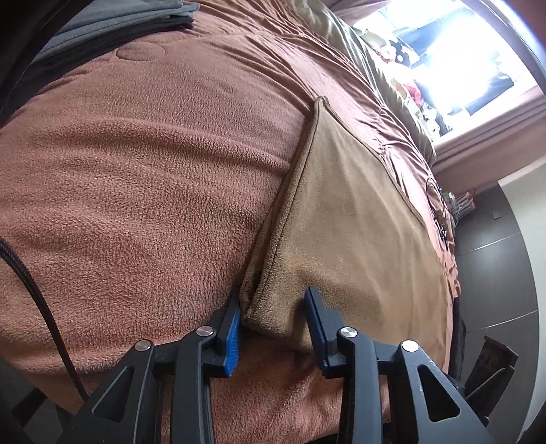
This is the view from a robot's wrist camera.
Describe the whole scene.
A wide, fisheye-like view shows dark gripper fingers at the bottom edge, next to a brown cloth lying on a reddish-brown textured fabric. Dark folded fabric sits at the top left, and a bright, cluttered area is visible at the top right.
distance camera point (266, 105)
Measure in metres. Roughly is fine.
The depth is 0.19 metres.
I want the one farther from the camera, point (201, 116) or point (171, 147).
It's point (201, 116).
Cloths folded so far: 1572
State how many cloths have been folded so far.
So far, 1572 cloths have been folded.
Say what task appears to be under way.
The gripper seems to be handling or folding a piece of brown cloth.
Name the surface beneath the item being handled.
A reddish-brown, fabric-covered surface
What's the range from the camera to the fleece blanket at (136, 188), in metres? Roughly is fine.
Close to 0.09 metres.
